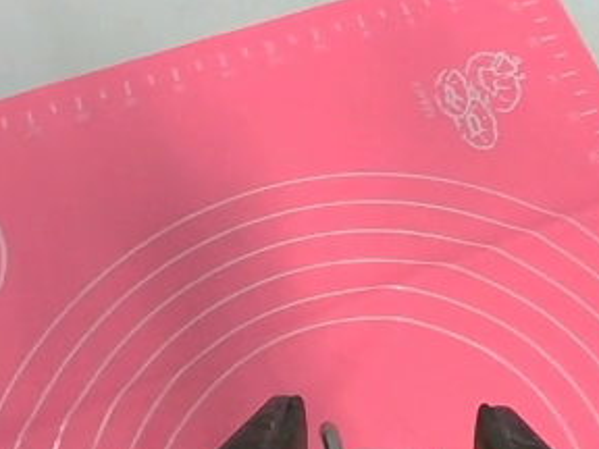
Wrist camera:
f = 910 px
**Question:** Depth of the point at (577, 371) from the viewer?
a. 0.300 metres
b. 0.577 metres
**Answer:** a.

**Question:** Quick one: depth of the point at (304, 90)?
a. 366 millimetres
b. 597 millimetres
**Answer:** a.

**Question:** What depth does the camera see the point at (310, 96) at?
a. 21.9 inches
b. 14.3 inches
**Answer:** b.

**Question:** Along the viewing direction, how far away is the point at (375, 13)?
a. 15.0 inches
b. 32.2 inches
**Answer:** a.

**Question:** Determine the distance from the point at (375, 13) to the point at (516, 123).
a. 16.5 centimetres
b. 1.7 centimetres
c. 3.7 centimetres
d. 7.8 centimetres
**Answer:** d.

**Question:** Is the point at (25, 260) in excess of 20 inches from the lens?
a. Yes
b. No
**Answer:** b.

